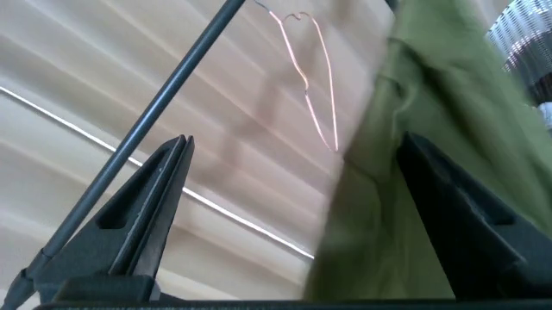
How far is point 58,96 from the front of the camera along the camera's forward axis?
22.75 inches

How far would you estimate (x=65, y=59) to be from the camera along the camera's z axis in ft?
1.89

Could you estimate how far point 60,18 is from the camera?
1.784ft

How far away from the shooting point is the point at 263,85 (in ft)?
2.47

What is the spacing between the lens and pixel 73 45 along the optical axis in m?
0.57

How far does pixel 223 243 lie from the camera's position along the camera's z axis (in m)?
0.86

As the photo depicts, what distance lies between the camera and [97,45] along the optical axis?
580mm

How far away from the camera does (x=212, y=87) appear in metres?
0.70

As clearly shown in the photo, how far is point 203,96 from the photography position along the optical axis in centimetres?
69.4

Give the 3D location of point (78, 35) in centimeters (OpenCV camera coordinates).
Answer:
(-39.2, -24.0, 56.2)
